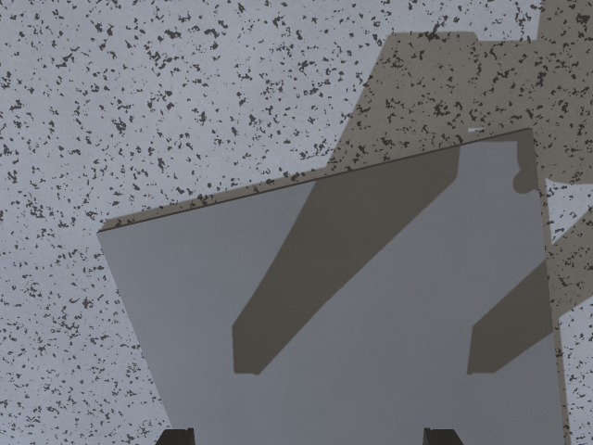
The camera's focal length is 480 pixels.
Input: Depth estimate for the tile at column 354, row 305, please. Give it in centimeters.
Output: 11.3 cm
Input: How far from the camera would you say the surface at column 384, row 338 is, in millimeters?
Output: 115 mm
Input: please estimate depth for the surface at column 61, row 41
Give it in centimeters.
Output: 9.8 cm
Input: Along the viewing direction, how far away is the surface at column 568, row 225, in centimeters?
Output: 10.8 cm
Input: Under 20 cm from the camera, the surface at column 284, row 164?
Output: Yes
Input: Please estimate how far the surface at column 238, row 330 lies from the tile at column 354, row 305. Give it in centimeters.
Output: 2.8 cm
